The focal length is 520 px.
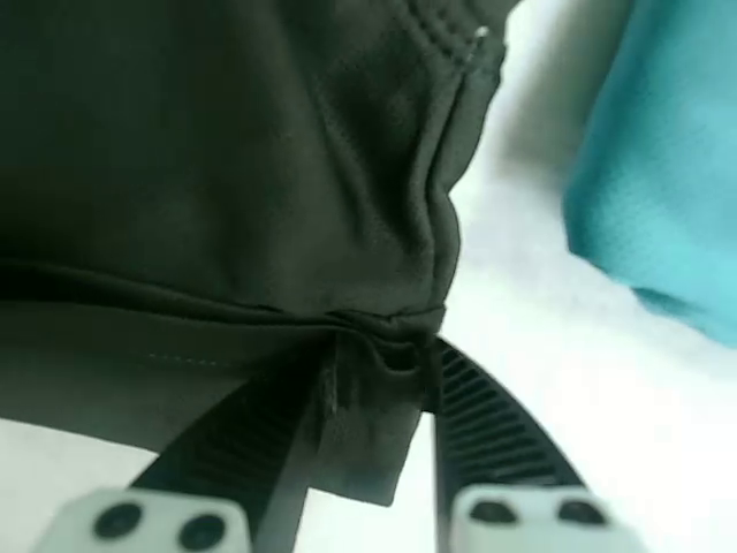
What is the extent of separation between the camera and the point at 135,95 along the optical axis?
0.105m

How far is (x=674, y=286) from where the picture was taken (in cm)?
8.1

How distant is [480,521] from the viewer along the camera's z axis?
73 mm

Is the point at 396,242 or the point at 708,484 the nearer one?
the point at 396,242

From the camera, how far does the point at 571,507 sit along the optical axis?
0.074 meters

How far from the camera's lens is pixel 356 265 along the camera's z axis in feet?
0.374

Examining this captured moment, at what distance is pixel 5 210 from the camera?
0.112 meters

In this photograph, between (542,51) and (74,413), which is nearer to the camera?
(542,51)

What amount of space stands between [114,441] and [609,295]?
0.397 feet

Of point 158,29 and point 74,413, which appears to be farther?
point 74,413

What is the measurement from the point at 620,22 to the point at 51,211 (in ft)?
0.398

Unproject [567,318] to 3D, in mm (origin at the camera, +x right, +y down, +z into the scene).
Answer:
(42, 9, 117)

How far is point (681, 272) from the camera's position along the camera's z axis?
0.080 meters

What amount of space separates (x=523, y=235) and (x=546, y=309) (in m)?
0.018

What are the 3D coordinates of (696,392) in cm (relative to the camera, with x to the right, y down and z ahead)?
(7.5, 2.7, 12.4)

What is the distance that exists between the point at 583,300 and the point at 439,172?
44 mm

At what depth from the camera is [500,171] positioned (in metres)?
0.106

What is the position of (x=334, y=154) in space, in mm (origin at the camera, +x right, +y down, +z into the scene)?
(-10, -25, 108)

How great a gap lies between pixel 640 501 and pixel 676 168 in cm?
9.6

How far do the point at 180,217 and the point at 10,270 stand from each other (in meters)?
0.041

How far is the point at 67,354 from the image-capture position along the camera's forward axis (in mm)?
120
